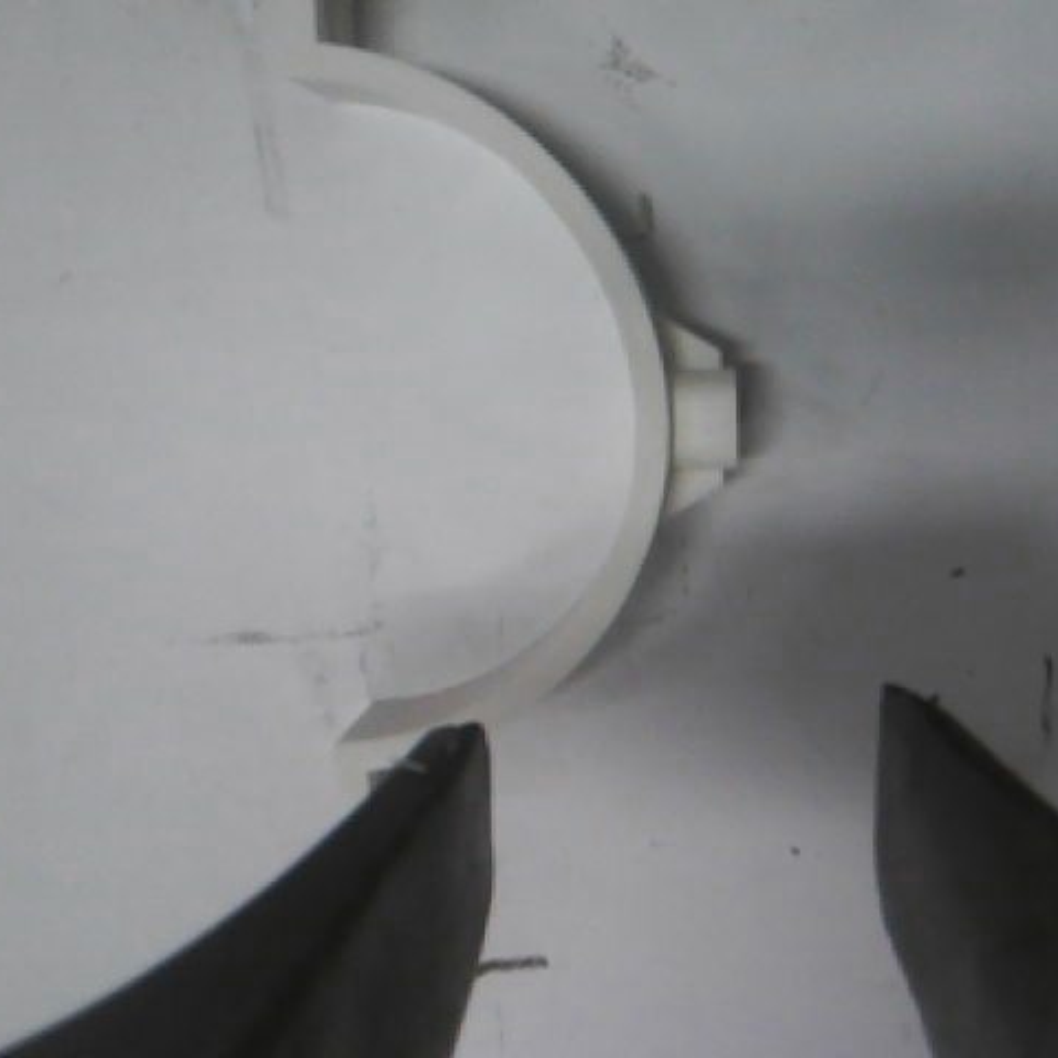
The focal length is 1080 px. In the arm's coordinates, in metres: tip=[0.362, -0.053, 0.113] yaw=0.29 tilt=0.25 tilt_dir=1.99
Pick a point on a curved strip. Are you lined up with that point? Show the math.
Curved strip: at (340, 71)
Spot straight below the gripper: (707, 614)
Error right in the picture ≈ -0.062 m
Error up in the picture ≈ 0.100 m
Picture right, in the arm's axes = (cos(yaw), sin(yaw)) = (cos(0.29), sin(0.29)) = (0.958, 0.286)
Picture up, in the arm's axes = (-sin(yaw), cos(yaw)) = (-0.286, 0.958)
Move = error right · picture right + error up · picture up = -0.062 · (0.958, 0.286) + 0.100 · (-0.286, 0.958) = (-0.088, 0.078) m
Target = tip + move = (0.362, -0.053) + (-0.088, 0.078) = (0.274, 0.025) m
Distance to move = √((-0.088)² + 0.078²) = 0.118 m
Lined up (within 0.02 m)? 0.118 ≥ 0.02, so no
